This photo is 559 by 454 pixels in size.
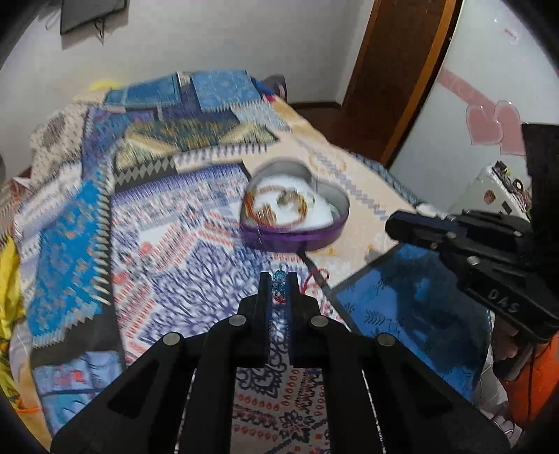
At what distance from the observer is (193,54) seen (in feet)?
3.039

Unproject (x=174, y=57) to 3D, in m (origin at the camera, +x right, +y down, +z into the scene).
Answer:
(-0.630, -1.004, 0.868)

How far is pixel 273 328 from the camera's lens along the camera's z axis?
0.482ft

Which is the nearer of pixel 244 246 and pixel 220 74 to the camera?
pixel 244 246

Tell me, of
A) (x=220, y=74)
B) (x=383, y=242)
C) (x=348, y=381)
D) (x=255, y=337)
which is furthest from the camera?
(x=220, y=74)

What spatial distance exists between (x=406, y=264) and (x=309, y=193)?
0.121 metres

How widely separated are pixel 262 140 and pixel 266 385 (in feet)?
0.983

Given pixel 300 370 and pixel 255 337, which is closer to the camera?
pixel 255 337

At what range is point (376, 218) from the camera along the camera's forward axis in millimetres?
216

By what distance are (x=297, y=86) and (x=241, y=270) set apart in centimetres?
188.8

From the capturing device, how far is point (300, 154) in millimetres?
286

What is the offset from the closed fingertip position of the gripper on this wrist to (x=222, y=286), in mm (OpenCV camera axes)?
(-46, 15, 34)

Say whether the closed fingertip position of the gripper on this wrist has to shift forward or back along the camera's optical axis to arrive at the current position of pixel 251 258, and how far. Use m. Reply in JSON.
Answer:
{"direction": "forward", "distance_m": 0.056}

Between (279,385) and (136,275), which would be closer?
(279,385)

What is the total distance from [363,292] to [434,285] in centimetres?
8.1

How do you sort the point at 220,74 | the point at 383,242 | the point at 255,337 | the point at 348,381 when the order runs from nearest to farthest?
the point at 348,381, the point at 255,337, the point at 383,242, the point at 220,74

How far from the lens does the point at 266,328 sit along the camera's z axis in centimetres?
7.7

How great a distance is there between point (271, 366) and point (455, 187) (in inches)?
47.15

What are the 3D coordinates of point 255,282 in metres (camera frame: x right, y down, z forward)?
(-0.020, 0.046, 0.171)

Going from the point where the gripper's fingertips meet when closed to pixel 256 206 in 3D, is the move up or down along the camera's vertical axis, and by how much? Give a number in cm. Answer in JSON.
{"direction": "up", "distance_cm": 5.1}

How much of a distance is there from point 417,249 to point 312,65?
6.220 ft

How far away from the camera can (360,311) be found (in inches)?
6.19

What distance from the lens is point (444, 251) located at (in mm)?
101

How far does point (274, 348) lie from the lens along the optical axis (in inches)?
5.42

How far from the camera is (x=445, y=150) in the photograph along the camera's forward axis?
2.655 ft

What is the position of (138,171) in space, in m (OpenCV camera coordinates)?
(-0.171, -0.064, 0.214)

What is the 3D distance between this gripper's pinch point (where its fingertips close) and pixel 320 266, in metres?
0.062
